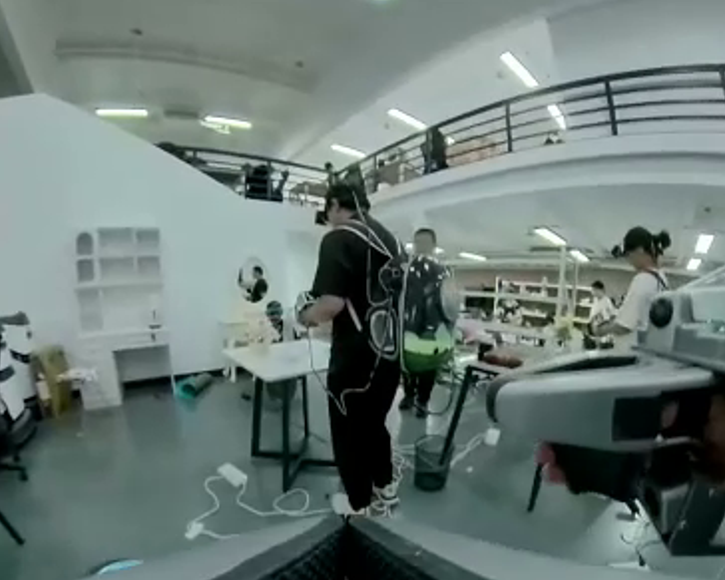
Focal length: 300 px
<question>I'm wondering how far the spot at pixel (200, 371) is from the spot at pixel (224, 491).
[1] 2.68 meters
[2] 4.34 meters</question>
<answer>1</answer>
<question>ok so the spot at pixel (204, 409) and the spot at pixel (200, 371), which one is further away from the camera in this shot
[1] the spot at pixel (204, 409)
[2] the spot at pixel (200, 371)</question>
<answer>2</answer>
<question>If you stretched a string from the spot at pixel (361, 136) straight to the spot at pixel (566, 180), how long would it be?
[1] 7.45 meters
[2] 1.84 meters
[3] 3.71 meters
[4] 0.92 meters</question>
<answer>1</answer>
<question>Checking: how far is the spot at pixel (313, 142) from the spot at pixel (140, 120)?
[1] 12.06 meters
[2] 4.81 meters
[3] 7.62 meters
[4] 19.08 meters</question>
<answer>2</answer>
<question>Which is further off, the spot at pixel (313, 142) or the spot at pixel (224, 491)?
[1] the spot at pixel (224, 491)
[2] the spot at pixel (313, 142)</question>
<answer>2</answer>
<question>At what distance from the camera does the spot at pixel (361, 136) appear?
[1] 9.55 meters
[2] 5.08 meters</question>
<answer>1</answer>
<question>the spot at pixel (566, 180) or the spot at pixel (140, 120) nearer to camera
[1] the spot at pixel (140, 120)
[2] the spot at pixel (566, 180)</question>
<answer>2</answer>
